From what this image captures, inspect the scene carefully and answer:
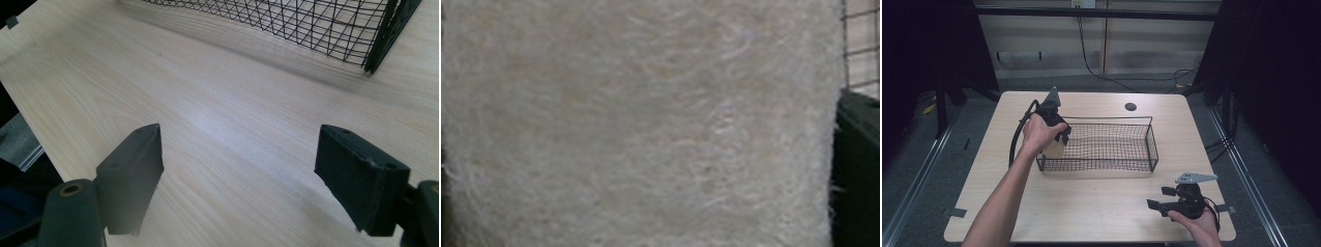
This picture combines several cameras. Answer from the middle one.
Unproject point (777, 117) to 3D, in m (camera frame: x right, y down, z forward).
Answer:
(0.015, -0.001, 0.076)

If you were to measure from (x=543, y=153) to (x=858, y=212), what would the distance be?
0.157 ft

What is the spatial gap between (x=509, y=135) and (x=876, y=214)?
0.172ft

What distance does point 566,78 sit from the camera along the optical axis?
7.0 cm

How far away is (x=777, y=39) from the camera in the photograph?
0.243 ft

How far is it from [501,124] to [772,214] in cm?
3.7

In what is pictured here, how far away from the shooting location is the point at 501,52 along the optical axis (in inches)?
2.77

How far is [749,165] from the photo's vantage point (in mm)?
75

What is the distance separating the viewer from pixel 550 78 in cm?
7.0

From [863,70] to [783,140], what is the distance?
16.0 cm

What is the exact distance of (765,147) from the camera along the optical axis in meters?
0.075

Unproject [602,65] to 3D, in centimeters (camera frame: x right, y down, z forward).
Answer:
(-0.7, -0.7, 7.0)

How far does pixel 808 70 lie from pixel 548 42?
0.034m

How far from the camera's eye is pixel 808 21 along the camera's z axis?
0.249ft

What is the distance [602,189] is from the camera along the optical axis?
7.2 cm

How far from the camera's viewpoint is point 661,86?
0.071 metres

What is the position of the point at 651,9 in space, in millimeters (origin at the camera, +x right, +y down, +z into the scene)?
(-1, -14, 69)
